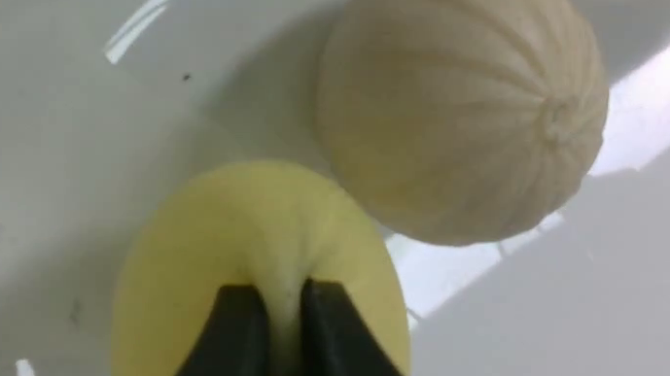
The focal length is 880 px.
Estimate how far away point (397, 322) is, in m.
0.119
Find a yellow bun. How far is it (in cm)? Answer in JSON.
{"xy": [263, 226], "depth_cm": 11.0}
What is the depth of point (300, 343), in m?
0.102
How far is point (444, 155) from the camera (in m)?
0.132
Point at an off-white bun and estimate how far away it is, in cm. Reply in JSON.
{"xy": [462, 81], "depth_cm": 13.2}
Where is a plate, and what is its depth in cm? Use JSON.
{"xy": [86, 66], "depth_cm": 14.4}
